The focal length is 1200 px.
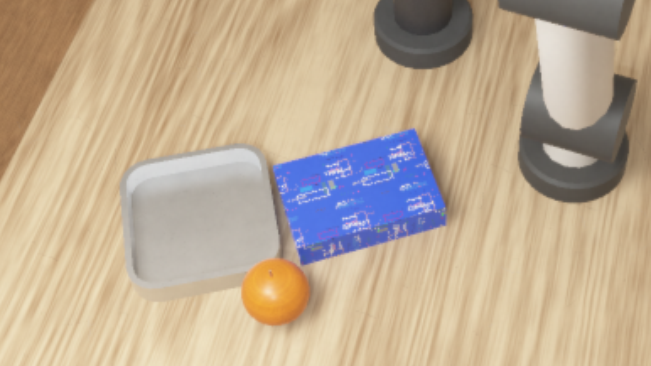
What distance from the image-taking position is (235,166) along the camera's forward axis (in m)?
1.319

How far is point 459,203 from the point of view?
4.159ft

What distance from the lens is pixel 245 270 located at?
1213 mm

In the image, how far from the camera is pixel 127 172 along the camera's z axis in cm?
129.6

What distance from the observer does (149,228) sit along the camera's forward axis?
128.2cm

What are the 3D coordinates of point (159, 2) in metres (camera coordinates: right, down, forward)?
(-0.199, -0.218, 1.472)

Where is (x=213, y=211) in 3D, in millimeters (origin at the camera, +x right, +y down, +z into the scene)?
(-118, 30, 1287)

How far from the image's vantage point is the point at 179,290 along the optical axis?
122.1 centimetres

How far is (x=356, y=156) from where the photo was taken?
1270mm

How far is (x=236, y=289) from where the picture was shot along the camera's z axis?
1.233m

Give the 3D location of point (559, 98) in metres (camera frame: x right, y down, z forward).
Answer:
(0.219, -0.080, 1.111)

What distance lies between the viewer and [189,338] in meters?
1.207
